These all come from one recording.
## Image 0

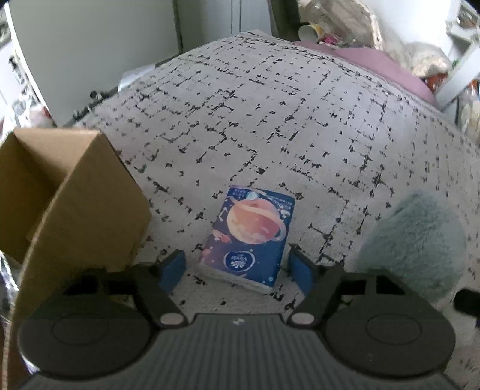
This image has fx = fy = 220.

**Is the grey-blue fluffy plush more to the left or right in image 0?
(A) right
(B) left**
A

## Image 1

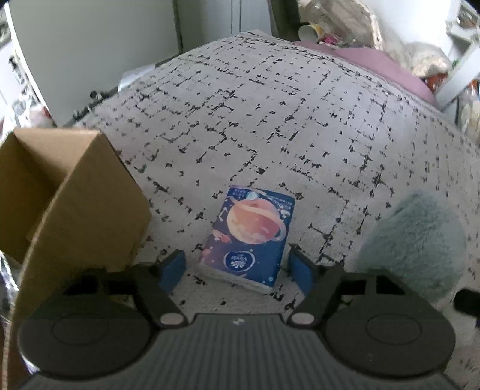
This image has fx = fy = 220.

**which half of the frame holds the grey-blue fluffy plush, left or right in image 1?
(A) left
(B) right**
B

